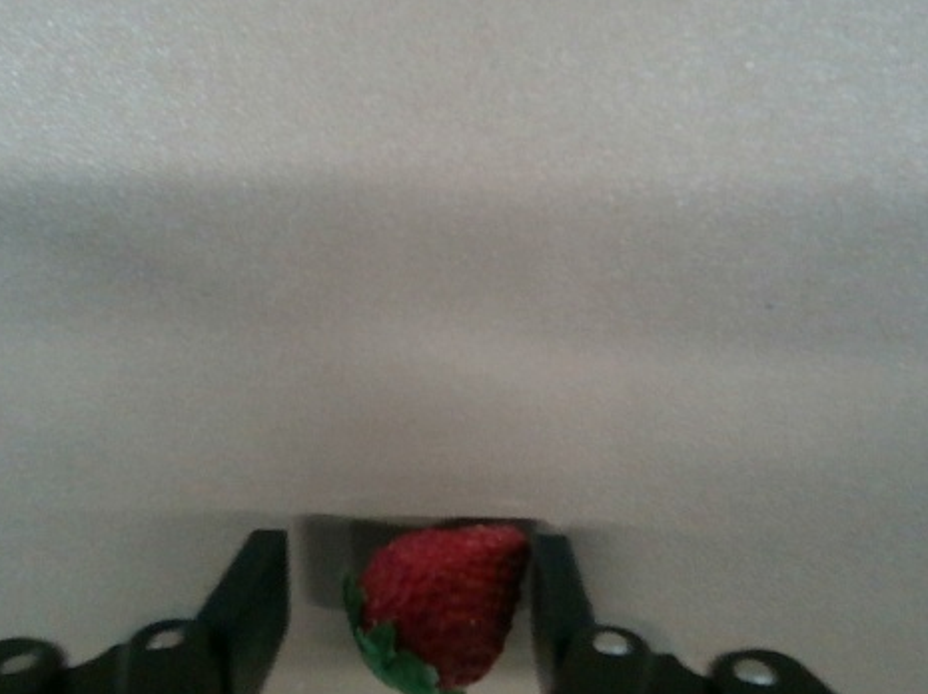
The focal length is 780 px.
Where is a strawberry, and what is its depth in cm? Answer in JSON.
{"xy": [432, 605], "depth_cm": 13.9}
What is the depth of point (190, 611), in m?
0.165
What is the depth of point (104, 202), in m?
0.149
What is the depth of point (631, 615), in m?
0.161
